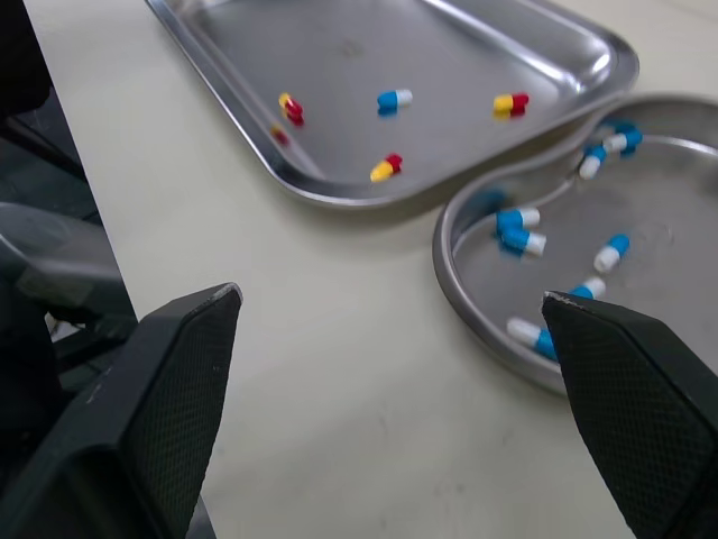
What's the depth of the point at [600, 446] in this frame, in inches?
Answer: Approx. 3.1 inches
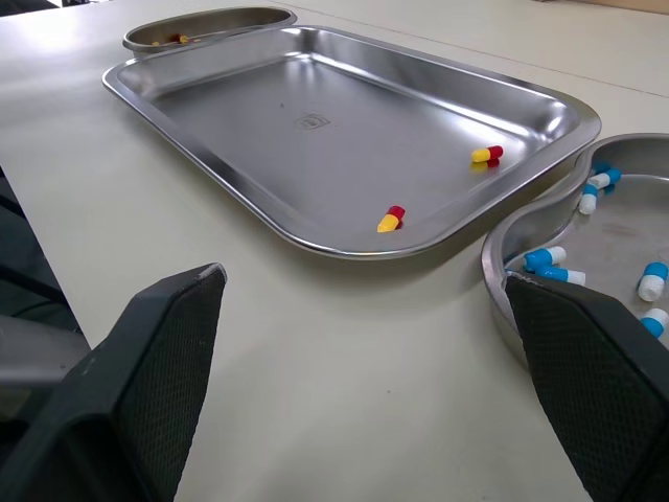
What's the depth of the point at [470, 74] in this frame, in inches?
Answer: Approx. 11.1 inches
